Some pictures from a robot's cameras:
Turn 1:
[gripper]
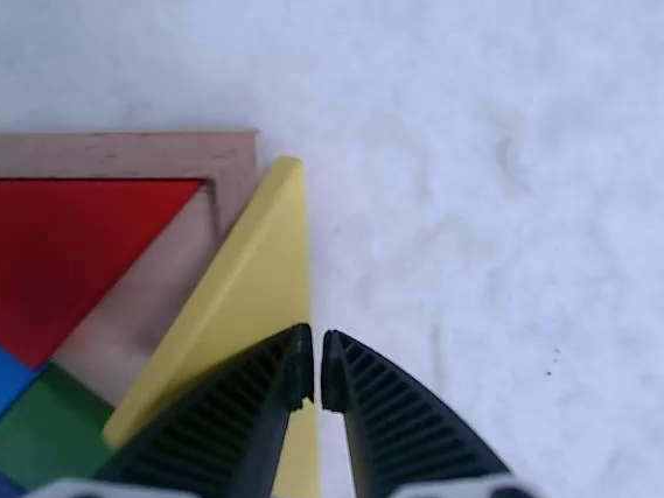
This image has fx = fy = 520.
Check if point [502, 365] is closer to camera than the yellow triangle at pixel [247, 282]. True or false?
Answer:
false
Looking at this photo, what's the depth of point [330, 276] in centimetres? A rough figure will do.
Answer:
13 centimeters
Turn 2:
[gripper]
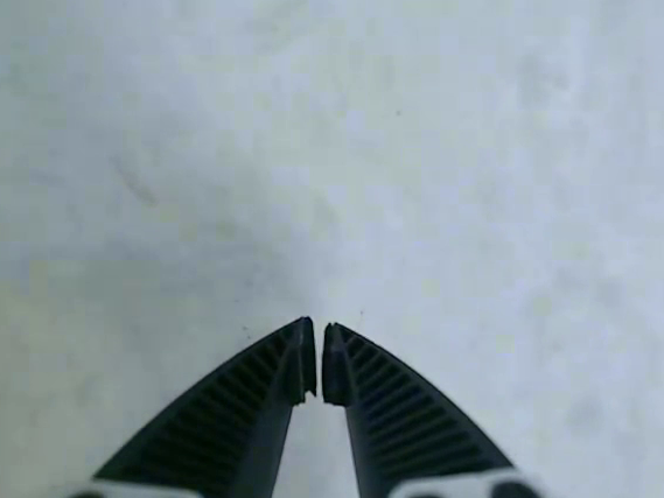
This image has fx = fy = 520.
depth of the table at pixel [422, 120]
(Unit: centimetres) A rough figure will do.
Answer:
12 centimeters
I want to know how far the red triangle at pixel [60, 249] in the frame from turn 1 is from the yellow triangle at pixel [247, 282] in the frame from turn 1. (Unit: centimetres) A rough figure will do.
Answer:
5 centimeters
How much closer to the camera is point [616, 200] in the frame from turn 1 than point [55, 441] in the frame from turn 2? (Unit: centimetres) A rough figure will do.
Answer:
4 centimeters
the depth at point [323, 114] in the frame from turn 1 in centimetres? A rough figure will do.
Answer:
12 centimeters
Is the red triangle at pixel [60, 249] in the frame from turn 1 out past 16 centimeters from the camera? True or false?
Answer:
false
